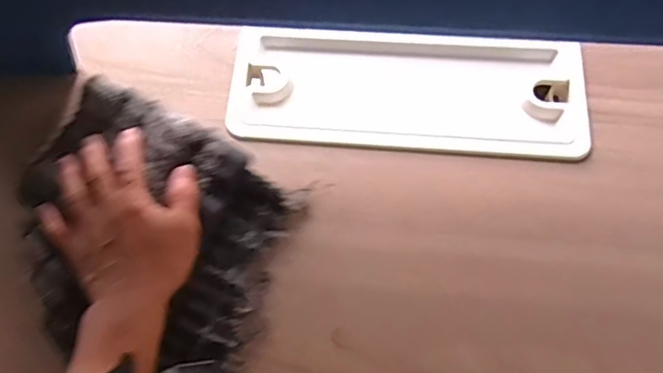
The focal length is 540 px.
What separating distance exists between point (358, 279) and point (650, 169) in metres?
0.235

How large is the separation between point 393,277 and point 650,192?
7.94 inches

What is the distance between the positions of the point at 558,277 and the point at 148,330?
0.920ft

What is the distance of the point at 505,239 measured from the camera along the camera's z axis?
40.6 centimetres

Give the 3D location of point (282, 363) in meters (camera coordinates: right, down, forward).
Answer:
(-0.034, 0.121, 0.376)

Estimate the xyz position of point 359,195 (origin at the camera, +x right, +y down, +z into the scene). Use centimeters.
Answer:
(2.1, 0.7, 41.7)

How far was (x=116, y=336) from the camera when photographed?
1.028 ft

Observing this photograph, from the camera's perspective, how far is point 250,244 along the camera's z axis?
399mm

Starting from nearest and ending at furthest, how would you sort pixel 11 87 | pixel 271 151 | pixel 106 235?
1. pixel 106 235
2. pixel 271 151
3. pixel 11 87

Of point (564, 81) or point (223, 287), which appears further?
point (564, 81)

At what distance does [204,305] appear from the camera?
38.5 centimetres

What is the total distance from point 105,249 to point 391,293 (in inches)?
7.97

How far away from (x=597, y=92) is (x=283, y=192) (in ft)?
0.851

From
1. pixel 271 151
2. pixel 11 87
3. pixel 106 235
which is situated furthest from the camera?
pixel 11 87

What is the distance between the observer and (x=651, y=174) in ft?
1.391

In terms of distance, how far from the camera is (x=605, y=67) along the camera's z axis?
0.446 metres

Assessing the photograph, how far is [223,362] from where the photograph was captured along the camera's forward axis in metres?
0.375

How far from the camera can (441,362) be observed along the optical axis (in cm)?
38.2

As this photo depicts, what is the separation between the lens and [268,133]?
1.427 ft

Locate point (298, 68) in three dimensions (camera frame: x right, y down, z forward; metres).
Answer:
(-0.029, -0.100, 0.461)

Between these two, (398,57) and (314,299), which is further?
(398,57)

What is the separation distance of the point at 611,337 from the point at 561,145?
0.142 meters
